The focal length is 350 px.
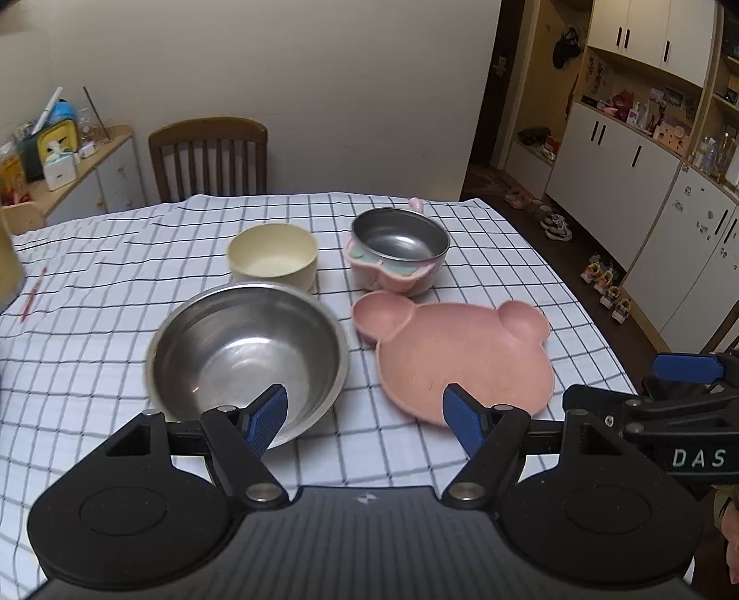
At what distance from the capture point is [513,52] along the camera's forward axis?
2.155m

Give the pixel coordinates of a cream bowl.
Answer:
(273, 255)

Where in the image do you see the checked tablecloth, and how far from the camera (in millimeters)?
(115, 258), 437 millimeters

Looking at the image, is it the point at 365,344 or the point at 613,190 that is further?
the point at 613,190

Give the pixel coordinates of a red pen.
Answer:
[32,295]

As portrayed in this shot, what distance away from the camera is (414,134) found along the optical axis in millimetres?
1150

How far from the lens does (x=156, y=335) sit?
28.8 centimetres

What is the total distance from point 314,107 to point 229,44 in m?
0.376

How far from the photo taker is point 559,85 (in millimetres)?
2154

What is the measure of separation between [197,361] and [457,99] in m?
1.218

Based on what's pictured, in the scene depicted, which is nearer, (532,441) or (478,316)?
(532,441)

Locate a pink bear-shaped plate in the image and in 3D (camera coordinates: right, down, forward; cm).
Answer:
(457, 351), at (10.3, 4.9, 37.8)

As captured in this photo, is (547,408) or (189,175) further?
(189,175)

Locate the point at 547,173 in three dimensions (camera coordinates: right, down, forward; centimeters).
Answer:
(139.9, -103.6, 226.3)

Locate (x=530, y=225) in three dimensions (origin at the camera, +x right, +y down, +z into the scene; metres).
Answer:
(1.170, -0.584, 2.215)

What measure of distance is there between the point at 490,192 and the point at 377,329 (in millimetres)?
2555

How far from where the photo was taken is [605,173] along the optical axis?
1.686 metres

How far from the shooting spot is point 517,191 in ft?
8.278

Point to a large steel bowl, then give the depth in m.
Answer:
(247,351), 0.353 m

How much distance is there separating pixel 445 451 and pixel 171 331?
0.937 feet

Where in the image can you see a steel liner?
(397, 249)

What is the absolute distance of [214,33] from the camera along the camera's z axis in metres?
0.748

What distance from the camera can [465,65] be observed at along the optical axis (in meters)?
0.972
